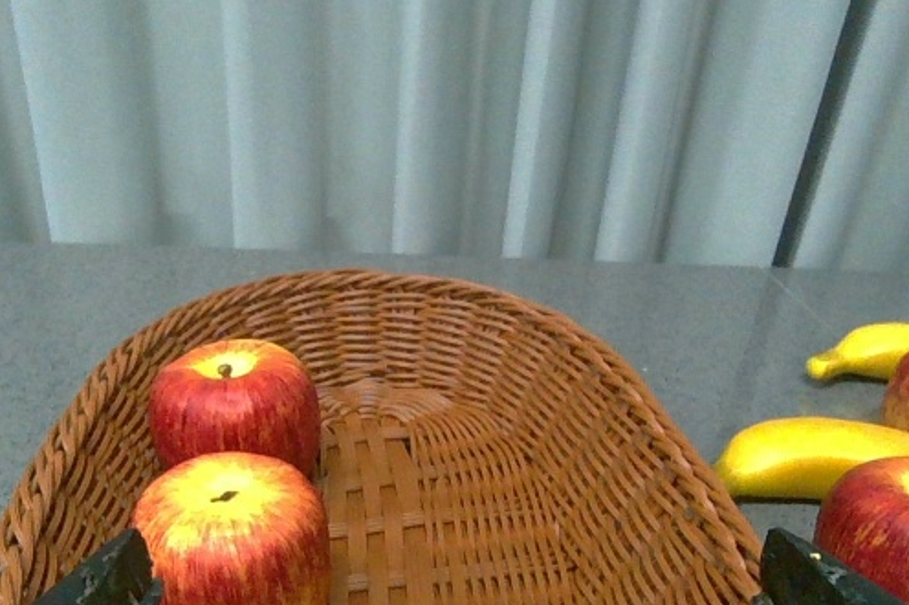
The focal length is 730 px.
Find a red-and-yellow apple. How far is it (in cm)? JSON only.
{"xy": [237, 395], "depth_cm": 28.7}
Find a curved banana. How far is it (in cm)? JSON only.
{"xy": [867, 352], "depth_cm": 45.4}
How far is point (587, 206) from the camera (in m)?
0.653
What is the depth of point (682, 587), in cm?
24.1
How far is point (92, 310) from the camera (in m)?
0.526
